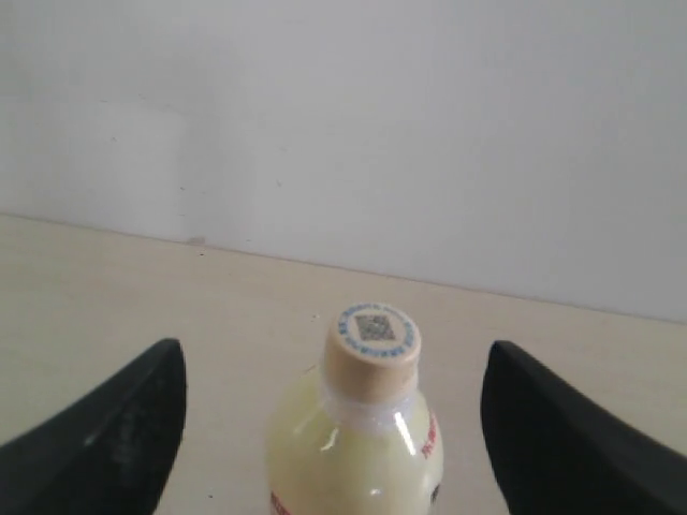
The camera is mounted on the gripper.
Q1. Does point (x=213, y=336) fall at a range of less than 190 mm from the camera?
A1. nope

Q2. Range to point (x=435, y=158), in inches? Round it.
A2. 19

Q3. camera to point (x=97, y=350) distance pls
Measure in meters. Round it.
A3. 0.43

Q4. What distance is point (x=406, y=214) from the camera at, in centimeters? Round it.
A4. 52

